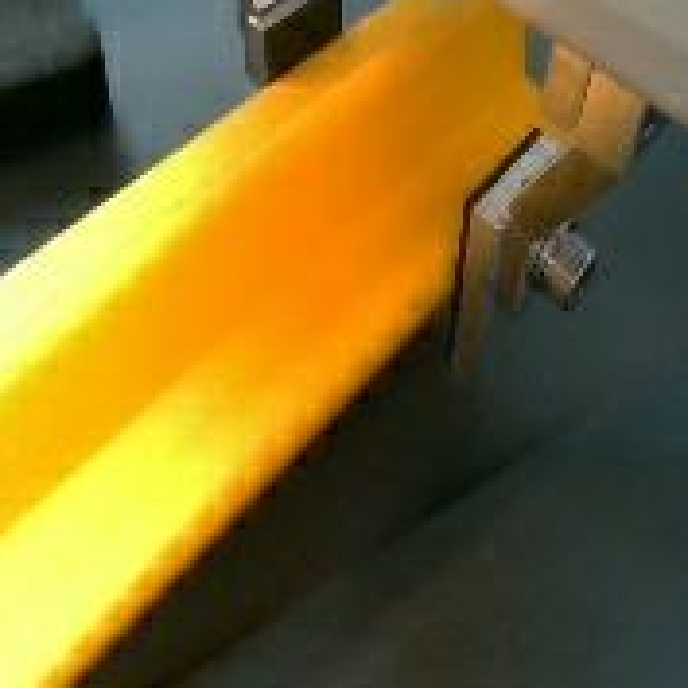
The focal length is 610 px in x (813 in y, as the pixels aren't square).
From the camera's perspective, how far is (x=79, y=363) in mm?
97

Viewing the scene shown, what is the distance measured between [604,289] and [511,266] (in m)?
0.086

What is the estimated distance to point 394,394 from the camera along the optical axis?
16.4 centimetres

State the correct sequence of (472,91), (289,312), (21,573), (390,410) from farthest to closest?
1. (390,410)
2. (472,91)
3. (289,312)
4. (21,573)

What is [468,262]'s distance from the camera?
0.115 meters

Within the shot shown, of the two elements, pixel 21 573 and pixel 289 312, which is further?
pixel 289 312

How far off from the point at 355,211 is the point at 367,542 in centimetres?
6.1

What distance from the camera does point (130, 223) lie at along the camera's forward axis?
10.7 centimetres

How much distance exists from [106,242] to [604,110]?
83 mm

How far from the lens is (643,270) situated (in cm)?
18.5

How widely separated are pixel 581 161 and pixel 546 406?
7.4 centimetres

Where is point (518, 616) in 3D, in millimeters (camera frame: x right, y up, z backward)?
(31, -36, -106)

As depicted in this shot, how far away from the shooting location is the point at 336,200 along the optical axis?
0.392ft

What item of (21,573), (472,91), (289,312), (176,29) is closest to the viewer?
(21,573)

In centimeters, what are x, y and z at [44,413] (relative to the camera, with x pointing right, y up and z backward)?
(-4.7, -0.8, -9.5)

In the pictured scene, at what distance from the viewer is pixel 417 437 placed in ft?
0.521

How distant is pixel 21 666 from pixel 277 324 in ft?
0.192

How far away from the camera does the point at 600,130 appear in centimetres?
9.6

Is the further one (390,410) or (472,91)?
(390,410)

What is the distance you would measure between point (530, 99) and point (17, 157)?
15.6 cm

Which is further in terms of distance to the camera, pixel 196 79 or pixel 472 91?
pixel 196 79

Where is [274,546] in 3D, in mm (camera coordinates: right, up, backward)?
(-17, -37, -145)

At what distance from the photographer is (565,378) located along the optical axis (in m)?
0.168
